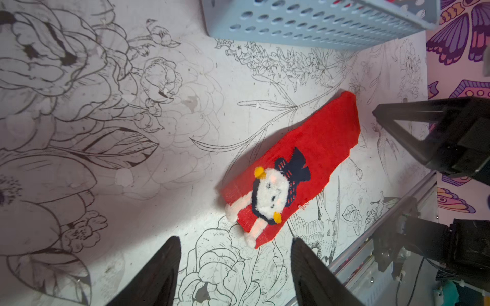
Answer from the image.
Determine whether the gripper is lined up with the red sock to a tolerance of 30 millimetres. Return a boolean.
=> false
How far is the basket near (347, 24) from the fingertips, broken down into sideways, up-down and forward-back? A rough figure will do.
=> right by 106 millimetres, then up by 114 millimetres, then forward by 133 millimetres
would 200 millimetres of forward travel leave the gripper short of the red sock
Return a boolean.
=> false
